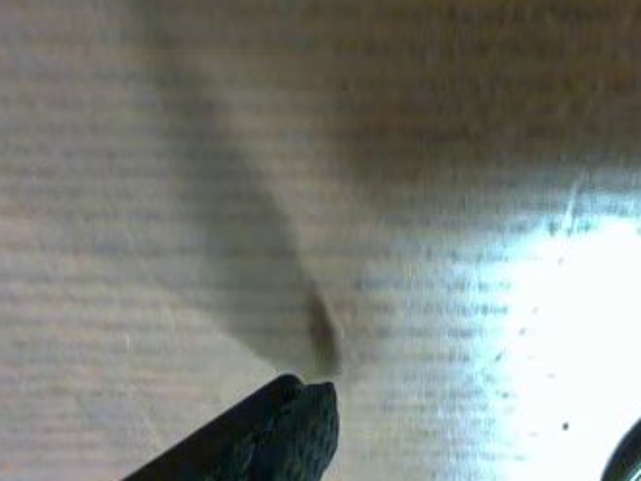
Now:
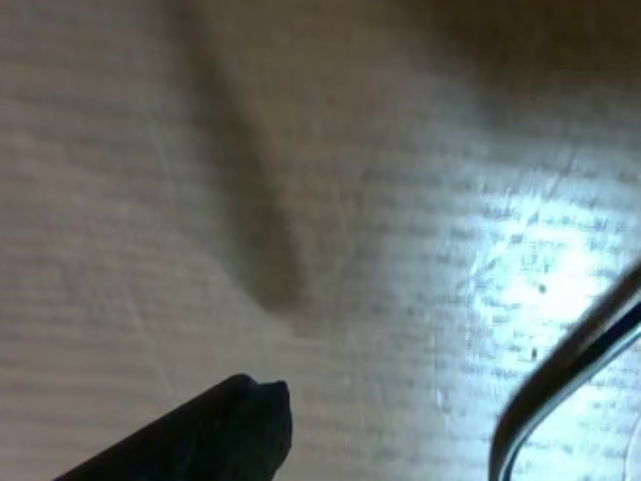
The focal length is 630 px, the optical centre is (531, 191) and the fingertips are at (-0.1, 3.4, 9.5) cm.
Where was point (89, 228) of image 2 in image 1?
[98, 360]
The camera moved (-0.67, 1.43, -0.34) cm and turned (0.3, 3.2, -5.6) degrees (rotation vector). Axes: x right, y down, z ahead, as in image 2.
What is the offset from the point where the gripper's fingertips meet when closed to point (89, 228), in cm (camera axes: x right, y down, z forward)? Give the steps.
In image 1: (98, 360)
Lens distortion: small
Without the rotation = (98, 360) rotated by (-0.3, -3.2, 5.6) degrees = (28, 324)
Disparity in y = 324 - 228 = 96 px
Pixels from centre = 324 - 191 = 133 px
Depth = (focal length * move down - pixels from centre * move ahead) / disparity = (630 * 1.43 - 133 * (-0.34)) / 96 = (900.9 - (-45.22)) / 96 = 946.12 / 96 = 9.9 cm
Right of the camera = (x - centre x) * depth / focal length = (89 - 531) * 9.9 / 630 = -6.9 cm
Down from the camera = (y - centre y) * depth / focal length = (228 - 191) * 9.9 / 630 = 0.6 cm
From the fingertips = (right, down, depth) - fingertips = (-6.9, 0.6, 9.9) - (-0.1, 3.4, 9.5) = (-6.8, -2.8, 0.4) cm
Between the fingers? no
